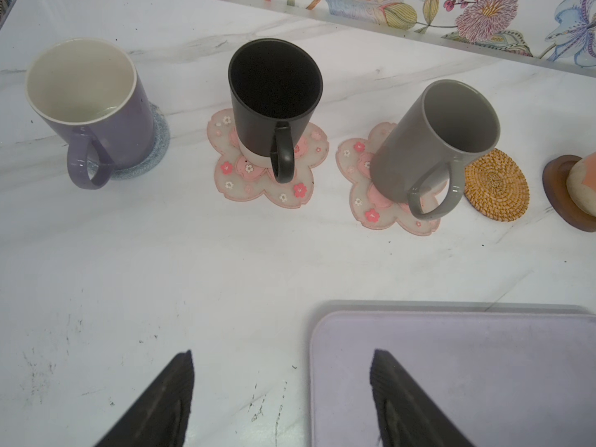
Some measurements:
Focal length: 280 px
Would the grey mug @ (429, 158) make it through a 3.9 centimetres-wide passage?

No.

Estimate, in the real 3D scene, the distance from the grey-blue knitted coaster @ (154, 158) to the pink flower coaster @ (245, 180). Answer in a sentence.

My estimate is 10.5 centimetres.

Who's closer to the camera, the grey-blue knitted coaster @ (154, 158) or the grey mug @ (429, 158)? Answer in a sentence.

It looks like the grey mug is nearer.

